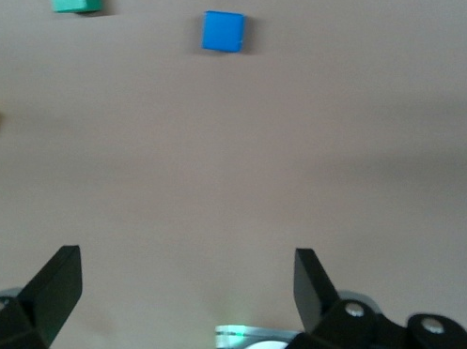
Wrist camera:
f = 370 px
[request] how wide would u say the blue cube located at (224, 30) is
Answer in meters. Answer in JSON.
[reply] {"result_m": 0.059}
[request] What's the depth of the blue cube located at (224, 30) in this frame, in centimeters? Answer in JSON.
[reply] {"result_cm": 48.0}
